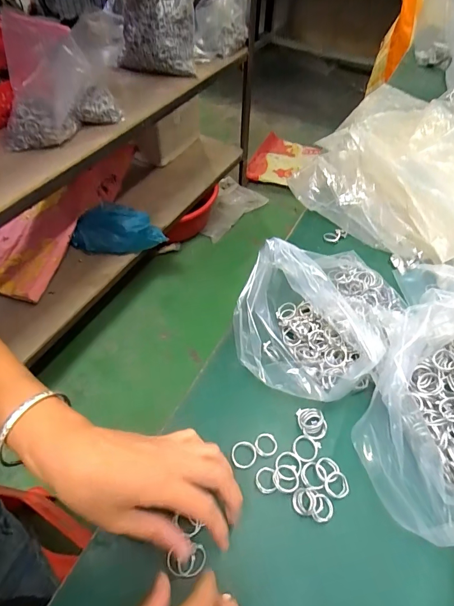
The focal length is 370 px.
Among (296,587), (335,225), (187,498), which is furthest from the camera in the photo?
(335,225)

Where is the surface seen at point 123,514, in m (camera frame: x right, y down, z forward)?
(-0.068, 0.138, 0.244)

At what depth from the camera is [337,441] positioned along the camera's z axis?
13.30 inches

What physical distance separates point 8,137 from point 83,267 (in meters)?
0.392

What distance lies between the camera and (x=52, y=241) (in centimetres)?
107.7

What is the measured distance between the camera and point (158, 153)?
49.25 inches

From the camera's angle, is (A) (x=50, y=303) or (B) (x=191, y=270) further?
(B) (x=191, y=270)

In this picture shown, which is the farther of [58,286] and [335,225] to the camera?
[58,286]

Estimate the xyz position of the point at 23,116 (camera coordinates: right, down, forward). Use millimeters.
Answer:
(-434, -399, 784)

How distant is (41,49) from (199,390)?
2.430 ft

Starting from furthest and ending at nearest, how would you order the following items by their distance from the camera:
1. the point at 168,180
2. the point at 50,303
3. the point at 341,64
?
the point at 341,64
the point at 168,180
the point at 50,303

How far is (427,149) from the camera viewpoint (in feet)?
1.943

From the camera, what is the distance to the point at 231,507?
0.275m

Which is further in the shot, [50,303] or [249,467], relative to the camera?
[50,303]

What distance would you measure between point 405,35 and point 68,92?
3.134ft

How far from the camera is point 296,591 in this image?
0.282 meters

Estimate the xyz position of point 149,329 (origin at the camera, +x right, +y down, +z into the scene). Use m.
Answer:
(-0.259, 0.089, 1.236)

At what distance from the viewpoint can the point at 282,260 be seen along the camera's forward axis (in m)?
0.366

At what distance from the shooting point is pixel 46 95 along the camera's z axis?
841 mm

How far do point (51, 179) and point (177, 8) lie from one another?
0.529m

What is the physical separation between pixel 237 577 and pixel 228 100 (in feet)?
6.526

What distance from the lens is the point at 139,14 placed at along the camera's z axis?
0.877 meters

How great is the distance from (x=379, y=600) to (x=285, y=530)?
79 millimetres
